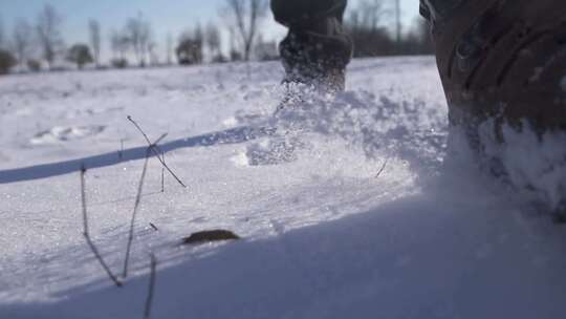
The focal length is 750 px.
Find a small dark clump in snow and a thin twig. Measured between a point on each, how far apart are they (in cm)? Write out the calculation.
Small dark clump in snow: at (210, 237), depth ≈ 82.8 cm
Thin twig: at (134, 215), depth ≈ 87.9 cm
Offset in the image plane ≈ 9.6 cm
Depth offset = 87.9 - 82.8 = 5.1 cm
Distance = √(offset in the image plane² + depth offset²) = √(9.6² + 5.1²) = 10.9 cm
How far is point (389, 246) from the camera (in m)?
0.805
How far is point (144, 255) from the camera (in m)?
0.794
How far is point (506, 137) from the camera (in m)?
0.846
